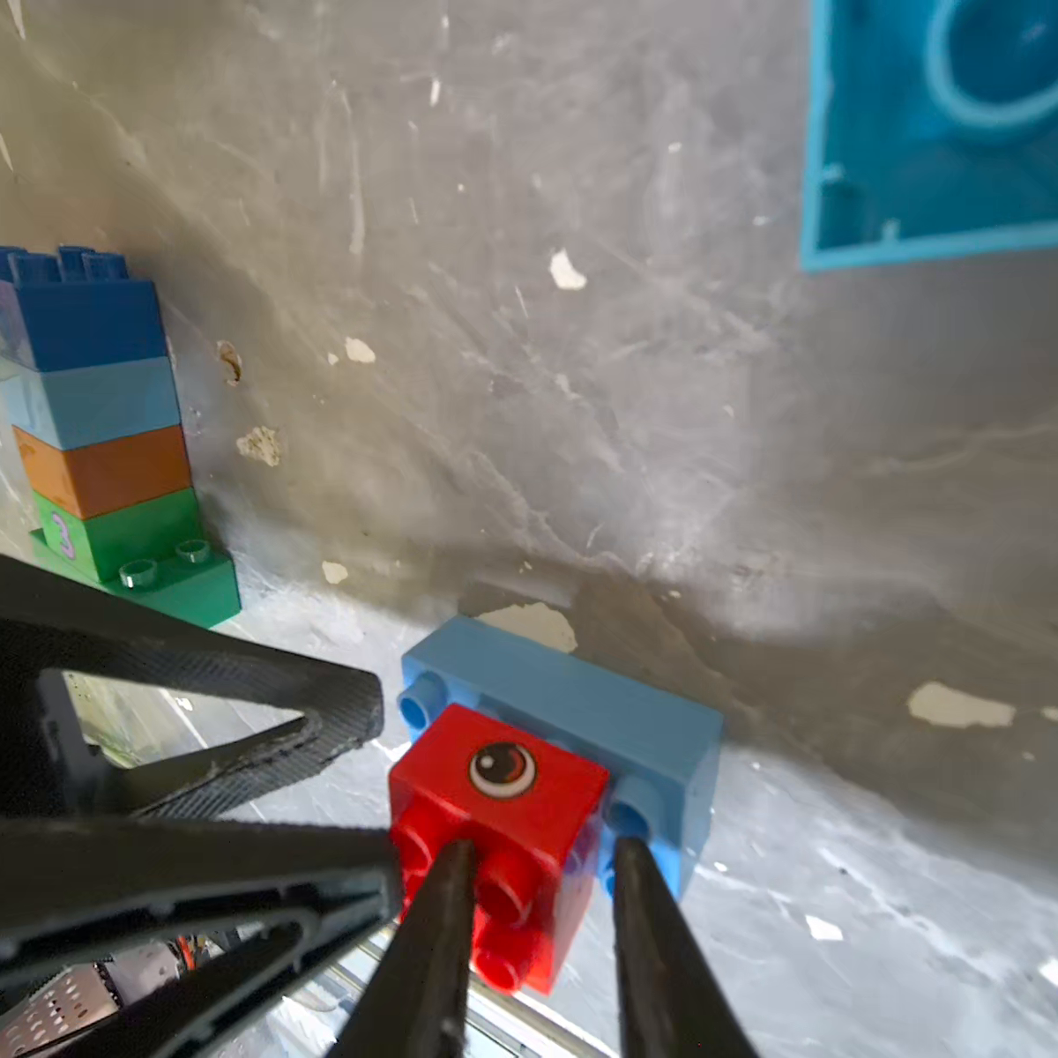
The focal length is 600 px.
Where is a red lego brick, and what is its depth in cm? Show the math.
Position in the image: (490, 778)
Opposite edges: (391, 807), (590, 896)
Size in the image = sqrt((590 - 391)^2 + (896 - 807)^2) = 218 px
Real size: about 3.5 cm
Depth = focal length * real size / size in the image = 600 * 3.5 / 218 = 9.6 cm
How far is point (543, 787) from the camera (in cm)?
9.3
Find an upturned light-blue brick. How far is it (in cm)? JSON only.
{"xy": [1040, 119], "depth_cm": 5.0}
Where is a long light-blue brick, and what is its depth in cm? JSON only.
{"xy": [583, 696], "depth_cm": 11.2}
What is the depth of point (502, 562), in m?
0.13
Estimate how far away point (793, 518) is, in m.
0.09
